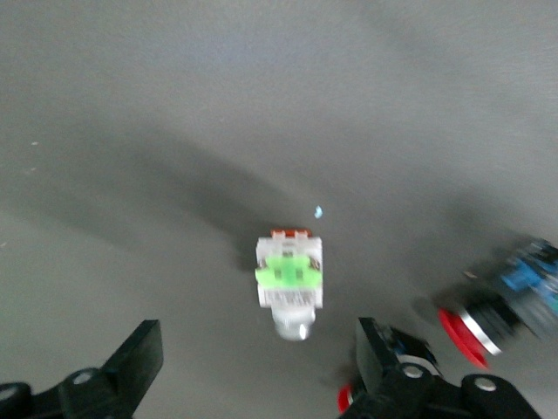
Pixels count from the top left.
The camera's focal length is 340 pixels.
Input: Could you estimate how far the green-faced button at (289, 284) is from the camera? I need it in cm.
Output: 18.7 centimetres, roughly.
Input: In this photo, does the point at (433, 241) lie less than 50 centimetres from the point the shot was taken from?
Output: yes
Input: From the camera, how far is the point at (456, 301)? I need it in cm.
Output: Estimated at 21.9 centimetres.
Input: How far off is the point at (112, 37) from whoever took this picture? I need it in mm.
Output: Approximately 163 millimetres.
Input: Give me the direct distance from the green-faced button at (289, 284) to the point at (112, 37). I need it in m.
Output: About 0.154 metres apart.
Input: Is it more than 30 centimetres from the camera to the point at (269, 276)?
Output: no
